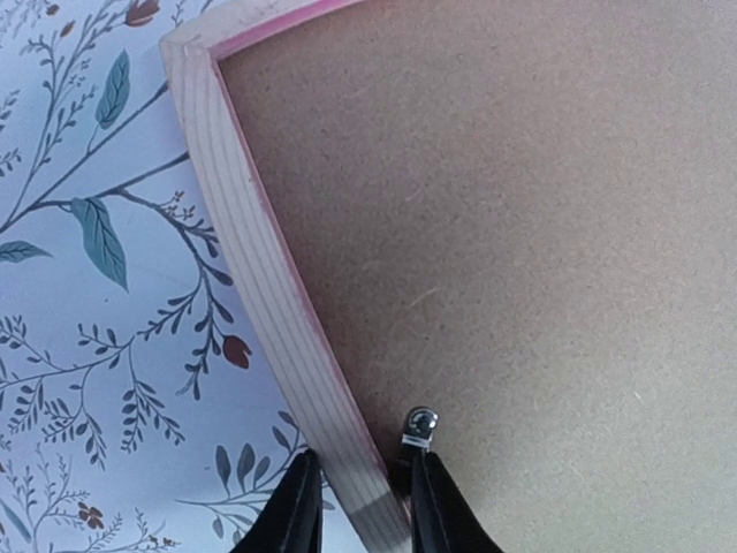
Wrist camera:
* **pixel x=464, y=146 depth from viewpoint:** 103 mm.
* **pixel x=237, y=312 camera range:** 109 mm.
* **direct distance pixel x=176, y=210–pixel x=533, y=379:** 117 mm.
